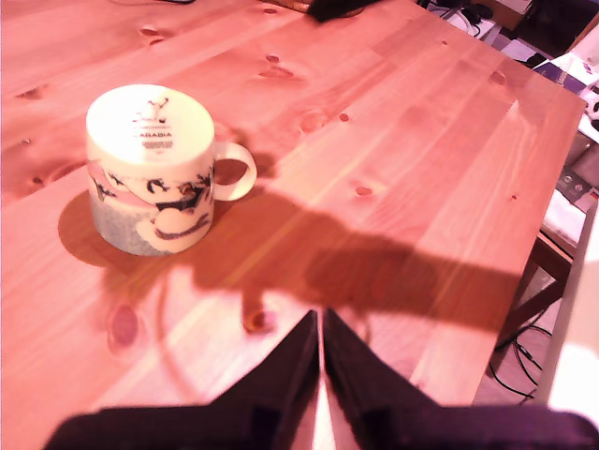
Where along the depth axis is point 229,229, counting from the camera? Roughly is fine.
~13 inches

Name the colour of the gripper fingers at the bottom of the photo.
Black

What's the z-distance of point 518,282 from the camera? Roughly is fine.
~14 inches

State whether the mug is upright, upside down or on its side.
Upside down

For this image, determine the depth of point 120,378. Roughly is fine.
~10 inches

Please determine whether the cup at pixel 154,169 is closer to the camera than point 326,184. Reply YES or NO.
YES

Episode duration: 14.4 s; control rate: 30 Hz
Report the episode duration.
The episode duration is 14.4 s.

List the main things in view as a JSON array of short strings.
["mug", "wooden table", "gripper", "cables"]

